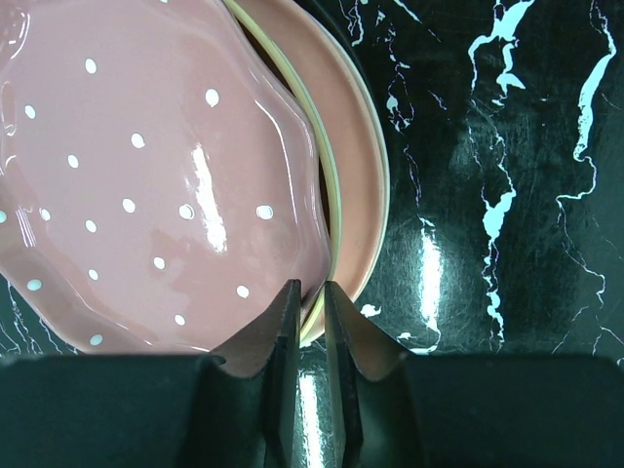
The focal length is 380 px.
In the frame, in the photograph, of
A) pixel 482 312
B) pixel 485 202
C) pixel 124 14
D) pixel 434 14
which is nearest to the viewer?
pixel 124 14

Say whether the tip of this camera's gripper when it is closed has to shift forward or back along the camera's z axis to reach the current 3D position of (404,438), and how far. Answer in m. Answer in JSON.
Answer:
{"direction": "back", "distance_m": 0.111}

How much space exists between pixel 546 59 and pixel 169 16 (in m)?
0.17

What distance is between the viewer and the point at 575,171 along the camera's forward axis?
0.633 feet

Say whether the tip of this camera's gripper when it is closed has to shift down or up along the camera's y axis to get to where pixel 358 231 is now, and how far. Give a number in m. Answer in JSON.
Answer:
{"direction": "up", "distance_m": 0.023}

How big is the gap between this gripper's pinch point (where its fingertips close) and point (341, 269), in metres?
0.05

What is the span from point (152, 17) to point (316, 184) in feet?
0.30

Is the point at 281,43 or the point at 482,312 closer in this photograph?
the point at 281,43

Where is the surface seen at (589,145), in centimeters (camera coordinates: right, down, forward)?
(13.6, -4.6, 18.7)

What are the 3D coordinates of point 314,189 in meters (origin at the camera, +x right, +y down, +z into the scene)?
(-0.001, -0.020, 0.157)

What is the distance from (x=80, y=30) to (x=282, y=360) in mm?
164

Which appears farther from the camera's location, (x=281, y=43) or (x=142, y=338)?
(x=142, y=338)

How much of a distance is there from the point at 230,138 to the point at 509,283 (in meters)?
0.18

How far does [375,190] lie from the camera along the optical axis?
17.2cm

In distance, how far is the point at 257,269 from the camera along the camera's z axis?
174 mm

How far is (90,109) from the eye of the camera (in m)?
0.17

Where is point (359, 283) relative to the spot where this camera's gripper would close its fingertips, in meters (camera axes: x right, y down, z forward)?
(0.023, 0.003, 0.042)

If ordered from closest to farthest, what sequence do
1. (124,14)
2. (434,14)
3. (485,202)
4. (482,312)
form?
(124,14) → (434,14) → (485,202) → (482,312)

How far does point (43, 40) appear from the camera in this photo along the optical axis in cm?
16.3

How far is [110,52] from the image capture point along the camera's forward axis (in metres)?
0.16

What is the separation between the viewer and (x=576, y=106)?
0.18m

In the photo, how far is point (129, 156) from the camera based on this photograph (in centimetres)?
16.9

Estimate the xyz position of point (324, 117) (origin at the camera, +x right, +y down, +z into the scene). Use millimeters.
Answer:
(4, -53, 167)

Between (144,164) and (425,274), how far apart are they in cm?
16.7

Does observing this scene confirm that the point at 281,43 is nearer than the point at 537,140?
Yes

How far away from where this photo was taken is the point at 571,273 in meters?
0.21

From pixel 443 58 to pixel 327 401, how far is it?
9.72 inches
